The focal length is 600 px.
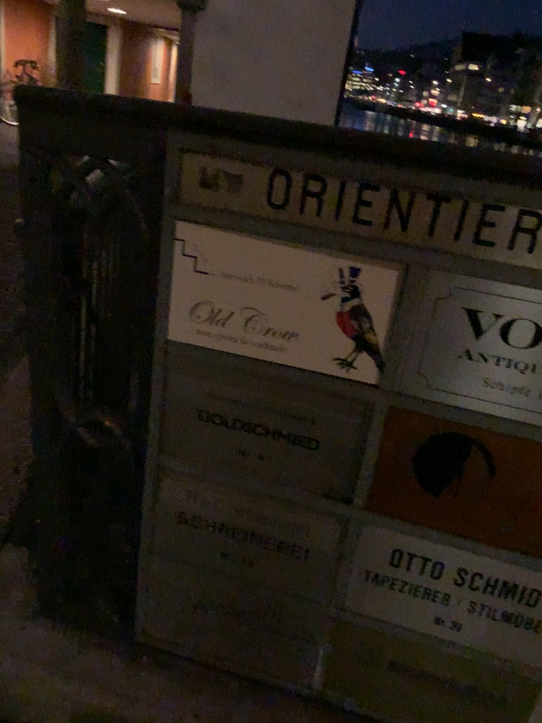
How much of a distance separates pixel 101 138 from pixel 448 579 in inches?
32.9

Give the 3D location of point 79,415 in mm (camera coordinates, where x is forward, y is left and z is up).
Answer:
(1090, 347, -112)

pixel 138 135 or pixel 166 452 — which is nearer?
pixel 138 135

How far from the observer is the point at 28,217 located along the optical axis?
3.05 feet

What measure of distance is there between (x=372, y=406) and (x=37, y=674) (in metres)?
0.85

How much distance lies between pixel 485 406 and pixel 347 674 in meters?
0.56

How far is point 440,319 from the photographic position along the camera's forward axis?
0.78 metres

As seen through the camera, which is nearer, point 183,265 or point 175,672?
point 183,265

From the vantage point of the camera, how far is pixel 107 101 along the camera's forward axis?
0.83 m

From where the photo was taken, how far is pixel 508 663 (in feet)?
3.11

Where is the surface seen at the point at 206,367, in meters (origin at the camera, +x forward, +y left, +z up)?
(0.91, 0.10, -0.02)

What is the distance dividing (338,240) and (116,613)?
112 centimetres

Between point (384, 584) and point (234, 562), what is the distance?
10.0 inches

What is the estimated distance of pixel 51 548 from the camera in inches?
49.0

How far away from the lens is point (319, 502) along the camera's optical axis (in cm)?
95

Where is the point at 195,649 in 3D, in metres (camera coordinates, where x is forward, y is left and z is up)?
(1.13, 0.14, -0.56)

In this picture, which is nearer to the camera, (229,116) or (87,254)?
(229,116)

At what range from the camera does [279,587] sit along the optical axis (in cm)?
102

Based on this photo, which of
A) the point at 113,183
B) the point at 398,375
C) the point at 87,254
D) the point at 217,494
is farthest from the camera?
the point at 87,254

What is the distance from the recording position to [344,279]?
0.81m

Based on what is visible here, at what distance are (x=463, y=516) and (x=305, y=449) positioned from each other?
0.82ft

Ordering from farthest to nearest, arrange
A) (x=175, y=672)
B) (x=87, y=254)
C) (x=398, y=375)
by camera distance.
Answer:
(x=87, y=254) > (x=175, y=672) > (x=398, y=375)

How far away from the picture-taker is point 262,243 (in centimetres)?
82
